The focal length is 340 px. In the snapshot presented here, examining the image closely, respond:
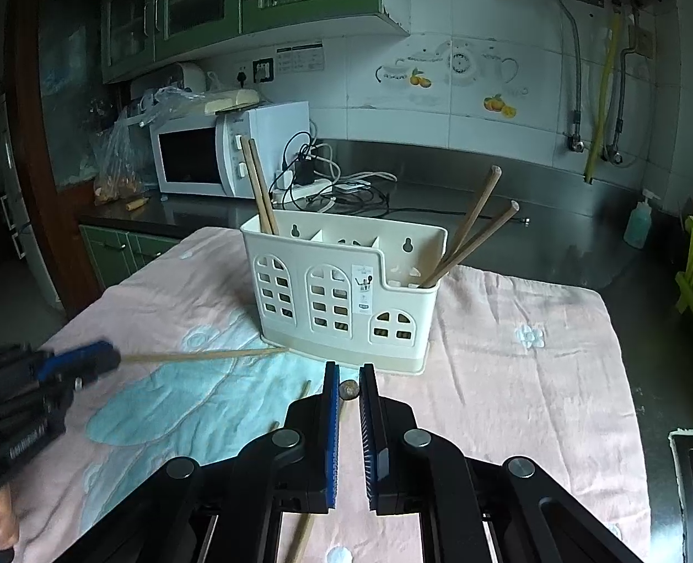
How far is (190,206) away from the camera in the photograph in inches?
34.91

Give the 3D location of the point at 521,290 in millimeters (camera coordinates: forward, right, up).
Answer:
(472, 269, -12)

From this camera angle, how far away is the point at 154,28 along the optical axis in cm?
71.8

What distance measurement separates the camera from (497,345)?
0.374 metres

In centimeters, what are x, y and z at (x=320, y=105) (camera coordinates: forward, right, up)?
(101.7, -8.5, 58.4)

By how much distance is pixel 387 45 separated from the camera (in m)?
0.842

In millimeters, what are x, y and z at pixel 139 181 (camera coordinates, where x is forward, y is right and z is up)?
(1047, -761, 373)

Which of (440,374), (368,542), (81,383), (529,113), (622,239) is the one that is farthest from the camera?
(529,113)

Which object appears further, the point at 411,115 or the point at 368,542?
the point at 411,115

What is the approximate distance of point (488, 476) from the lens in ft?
0.213

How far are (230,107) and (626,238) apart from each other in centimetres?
120.2

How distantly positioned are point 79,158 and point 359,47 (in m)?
1.181

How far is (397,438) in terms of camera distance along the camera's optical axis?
0.256 ft

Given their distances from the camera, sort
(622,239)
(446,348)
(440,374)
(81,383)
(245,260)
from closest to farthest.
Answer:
(81,383), (440,374), (446,348), (245,260), (622,239)

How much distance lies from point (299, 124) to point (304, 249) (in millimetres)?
775

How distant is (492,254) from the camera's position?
607mm

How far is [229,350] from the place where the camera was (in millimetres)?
378

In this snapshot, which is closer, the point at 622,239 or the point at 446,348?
the point at 446,348

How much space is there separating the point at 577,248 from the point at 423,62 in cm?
67.2

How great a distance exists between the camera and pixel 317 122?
1.054 m

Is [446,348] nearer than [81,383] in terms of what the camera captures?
No

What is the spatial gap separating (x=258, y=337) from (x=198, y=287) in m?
0.166

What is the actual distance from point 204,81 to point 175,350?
110.1 centimetres
